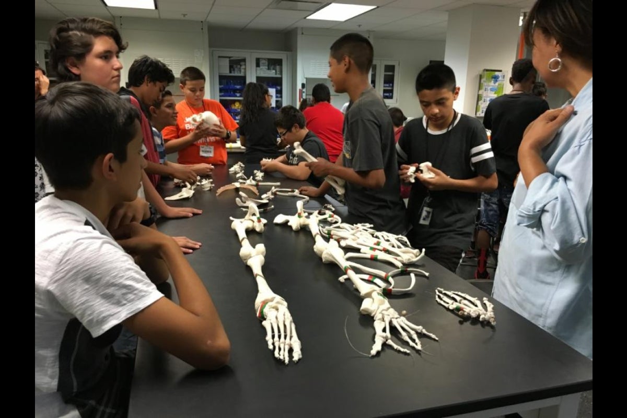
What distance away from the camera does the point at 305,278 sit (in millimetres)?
1328

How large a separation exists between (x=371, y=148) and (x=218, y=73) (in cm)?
662

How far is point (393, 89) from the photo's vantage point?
8.85 m

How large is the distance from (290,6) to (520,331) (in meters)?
5.67

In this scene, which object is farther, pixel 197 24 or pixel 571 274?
pixel 197 24

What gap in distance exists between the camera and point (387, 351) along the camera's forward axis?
945 mm

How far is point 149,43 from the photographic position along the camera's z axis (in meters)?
6.69

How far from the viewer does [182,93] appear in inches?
278

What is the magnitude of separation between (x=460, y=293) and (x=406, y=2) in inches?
203

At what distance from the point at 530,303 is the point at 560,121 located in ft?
1.76

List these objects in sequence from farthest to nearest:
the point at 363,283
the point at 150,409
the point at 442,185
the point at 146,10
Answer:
the point at 146,10, the point at 442,185, the point at 363,283, the point at 150,409

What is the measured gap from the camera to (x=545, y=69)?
44.8 inches

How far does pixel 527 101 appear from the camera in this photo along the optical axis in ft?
11.0

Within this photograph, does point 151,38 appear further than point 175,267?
Yes

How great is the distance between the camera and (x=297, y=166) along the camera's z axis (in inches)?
121

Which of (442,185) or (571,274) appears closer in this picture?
(571,274)

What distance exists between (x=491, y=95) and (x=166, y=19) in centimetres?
516

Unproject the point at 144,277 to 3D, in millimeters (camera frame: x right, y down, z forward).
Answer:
(-335, 136, 817)

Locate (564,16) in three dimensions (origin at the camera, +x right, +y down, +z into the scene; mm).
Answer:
(640, -491, 1048)

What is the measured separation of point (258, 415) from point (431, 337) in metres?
0.46

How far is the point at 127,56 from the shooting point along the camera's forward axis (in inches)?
258

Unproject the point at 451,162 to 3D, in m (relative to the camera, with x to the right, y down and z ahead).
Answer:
(0.68, -0.23, 2.04)

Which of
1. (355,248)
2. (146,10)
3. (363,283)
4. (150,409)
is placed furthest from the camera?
(146,10)
